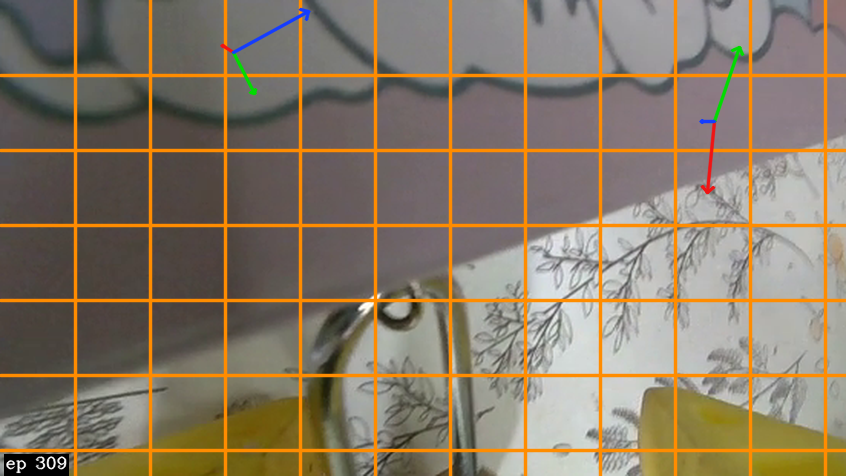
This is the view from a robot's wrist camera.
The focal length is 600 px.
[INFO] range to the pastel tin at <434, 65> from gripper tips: 71 millimeters
